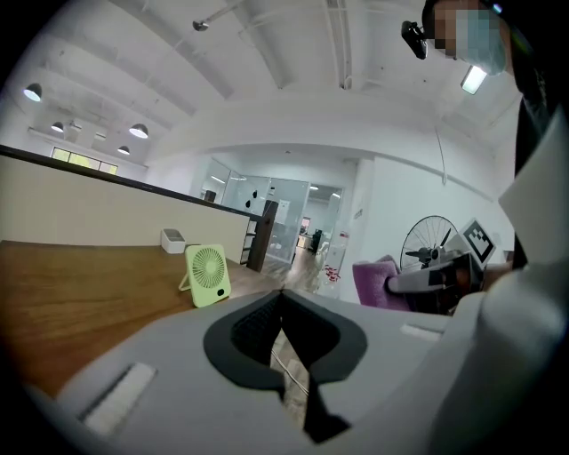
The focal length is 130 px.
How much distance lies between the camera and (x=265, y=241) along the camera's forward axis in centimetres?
187.1

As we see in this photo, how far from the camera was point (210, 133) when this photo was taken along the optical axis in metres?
2.410

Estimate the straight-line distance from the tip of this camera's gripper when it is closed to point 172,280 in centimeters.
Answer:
44.5

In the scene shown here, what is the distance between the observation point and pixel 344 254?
7.588 ft

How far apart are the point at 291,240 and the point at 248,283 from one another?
3.255 meters

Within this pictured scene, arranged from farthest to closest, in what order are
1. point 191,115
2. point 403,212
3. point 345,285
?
point 191,115 → point 345,285 → point 403,212

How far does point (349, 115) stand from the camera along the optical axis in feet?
4.836

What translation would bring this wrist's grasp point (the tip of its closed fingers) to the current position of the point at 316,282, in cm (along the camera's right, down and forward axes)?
(75.3, 115.2, 255.0)

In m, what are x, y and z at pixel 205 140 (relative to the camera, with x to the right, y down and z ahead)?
(-1.656, -1.871, 2.435)

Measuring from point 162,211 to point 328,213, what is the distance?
145.49 inches

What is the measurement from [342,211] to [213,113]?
401.8 centimetres

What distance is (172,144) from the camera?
2973mm

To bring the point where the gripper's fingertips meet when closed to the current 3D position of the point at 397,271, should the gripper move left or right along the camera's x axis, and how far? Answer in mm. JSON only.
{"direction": "right", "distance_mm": 162}

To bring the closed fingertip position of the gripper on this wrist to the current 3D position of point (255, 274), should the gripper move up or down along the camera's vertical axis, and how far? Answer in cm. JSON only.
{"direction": "down", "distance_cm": 17.5}

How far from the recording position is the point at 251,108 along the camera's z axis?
2.104 m

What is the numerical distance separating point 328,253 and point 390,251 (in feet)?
4.379

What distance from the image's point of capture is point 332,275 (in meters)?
1.645

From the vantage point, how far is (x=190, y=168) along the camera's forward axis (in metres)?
2.665

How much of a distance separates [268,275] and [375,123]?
3.064m

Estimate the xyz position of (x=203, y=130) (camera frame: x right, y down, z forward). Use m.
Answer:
(-1.857, -2.281, 2.528)

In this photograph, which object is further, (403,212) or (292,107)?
(292,107)

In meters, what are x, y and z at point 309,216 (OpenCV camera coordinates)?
(0.862, -0.273, 3.945)

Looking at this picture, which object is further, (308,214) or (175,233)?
(308,214)

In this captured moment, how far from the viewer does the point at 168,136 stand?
311.5 cm

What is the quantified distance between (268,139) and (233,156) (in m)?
2.391

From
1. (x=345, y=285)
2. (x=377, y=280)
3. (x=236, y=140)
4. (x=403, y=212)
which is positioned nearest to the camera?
(x=377, y=280)
